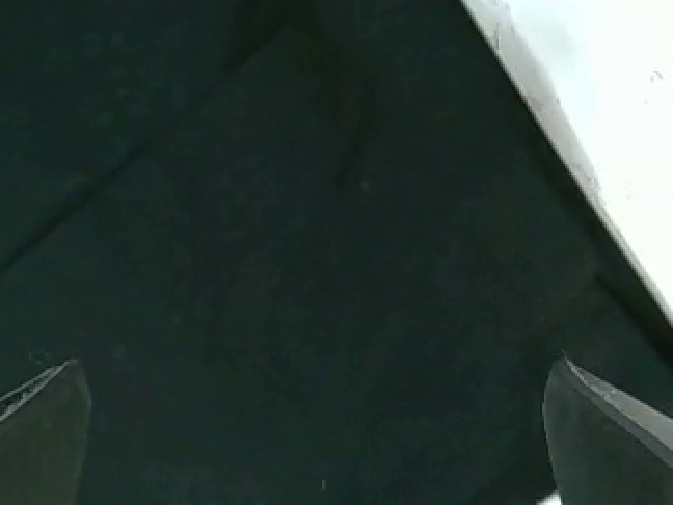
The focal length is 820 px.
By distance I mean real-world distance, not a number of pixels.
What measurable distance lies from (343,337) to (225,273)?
0.134 feet

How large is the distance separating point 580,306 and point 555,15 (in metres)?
0.08

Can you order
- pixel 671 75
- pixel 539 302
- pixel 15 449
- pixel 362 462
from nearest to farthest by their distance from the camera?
pixel 15 449
pixel 671 75
pixel 539 302
pixel 362 462

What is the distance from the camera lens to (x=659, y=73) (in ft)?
0.70

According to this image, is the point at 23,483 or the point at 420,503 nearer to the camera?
the point at 23,483

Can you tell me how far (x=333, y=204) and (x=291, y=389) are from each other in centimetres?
6.2

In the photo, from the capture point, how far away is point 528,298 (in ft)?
0.77

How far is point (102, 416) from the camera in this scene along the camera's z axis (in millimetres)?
269

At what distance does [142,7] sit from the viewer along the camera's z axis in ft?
0.73

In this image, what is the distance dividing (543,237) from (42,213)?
14.9 centimetres

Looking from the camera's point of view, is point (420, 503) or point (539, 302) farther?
point (420, 503)

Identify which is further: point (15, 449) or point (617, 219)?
point (617, 219)

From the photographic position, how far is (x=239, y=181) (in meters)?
0.24

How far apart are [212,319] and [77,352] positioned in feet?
0.16

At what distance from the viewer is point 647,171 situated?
0.22 m

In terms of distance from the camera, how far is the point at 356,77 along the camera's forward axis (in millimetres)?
222

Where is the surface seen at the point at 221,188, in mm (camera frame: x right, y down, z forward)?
(-34, -19, 238)

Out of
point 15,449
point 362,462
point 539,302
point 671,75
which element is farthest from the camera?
point 362,462

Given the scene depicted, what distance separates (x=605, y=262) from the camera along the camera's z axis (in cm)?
23.0

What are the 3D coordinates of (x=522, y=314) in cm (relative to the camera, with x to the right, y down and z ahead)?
(5.4, 1.8, 23.8)

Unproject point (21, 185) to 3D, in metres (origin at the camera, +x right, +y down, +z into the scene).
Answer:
(-0.096, -0.020, 0.245)

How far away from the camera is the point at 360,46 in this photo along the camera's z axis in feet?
0.72

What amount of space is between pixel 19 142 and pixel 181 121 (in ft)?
0.17
